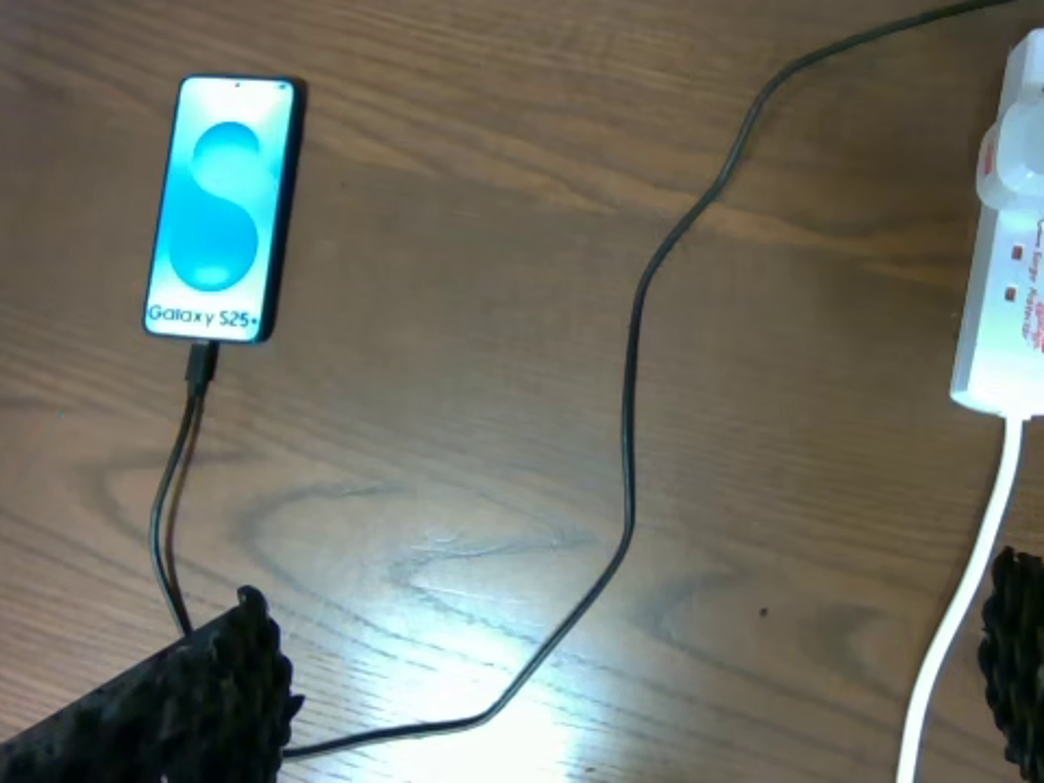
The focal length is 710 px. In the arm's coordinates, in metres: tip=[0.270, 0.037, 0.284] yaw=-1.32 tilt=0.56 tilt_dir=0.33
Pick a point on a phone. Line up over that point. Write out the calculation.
Phone: pixel (240, 112)
Spot straight below the gripper: (640, 520)
Error right in the image ≈ -0.235 m
Error up in the image ≈ 0.233 m
Image right, in the arm's axes = (cos(yaw), sin(yaw)) = (cos(-1.32), sin(-1.32)) = (0.248, -0.969)
Image up, in the arm's axes = (-sin(yaw), cos(yaw)) = (0.969, 0.248)
Move = error right * image right + error up * image up = -0.235 * (0.248, -0.969) + 0.233 * (0.969, 0.248) = (0.167, 0.285) m
New position = tip + move = (0.270, 0.037) + (0.167, 0.285) = (0.437, 0.322) m
Length of the move = sqrt(0.167^2 + 0.285^2) = 0.330 m
Lined up to begin with (within 0.02 m)? 0.330 >= 0.02, so no
